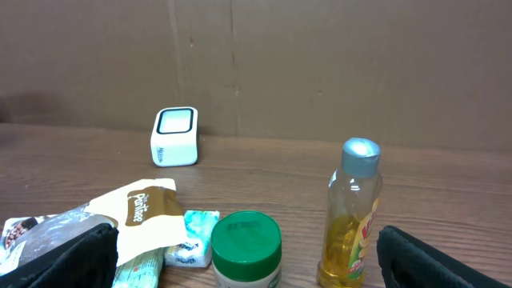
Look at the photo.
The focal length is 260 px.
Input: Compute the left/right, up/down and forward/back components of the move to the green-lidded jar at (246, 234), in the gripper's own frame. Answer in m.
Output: left: 0.008 m, then down: 0.101 m, then forward: 0.106 m
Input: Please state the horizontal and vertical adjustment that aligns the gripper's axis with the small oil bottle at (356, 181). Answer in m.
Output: right: 0.087 m, then down: 0.051 m
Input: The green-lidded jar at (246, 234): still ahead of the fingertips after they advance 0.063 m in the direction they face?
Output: yes
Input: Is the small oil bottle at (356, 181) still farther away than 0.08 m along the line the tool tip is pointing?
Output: yes
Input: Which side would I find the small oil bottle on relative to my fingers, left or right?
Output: right
